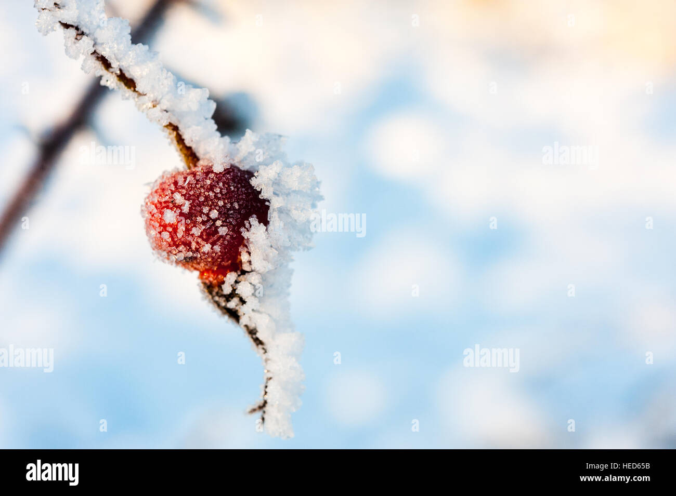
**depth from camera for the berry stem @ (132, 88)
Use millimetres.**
62mm

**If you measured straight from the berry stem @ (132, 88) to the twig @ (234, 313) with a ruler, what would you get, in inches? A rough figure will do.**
1in

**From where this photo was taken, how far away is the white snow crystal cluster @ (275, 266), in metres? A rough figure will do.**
0.07m

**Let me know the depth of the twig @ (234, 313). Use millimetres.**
65mm

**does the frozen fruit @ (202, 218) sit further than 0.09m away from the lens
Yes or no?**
No

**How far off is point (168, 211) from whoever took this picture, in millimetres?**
65mm

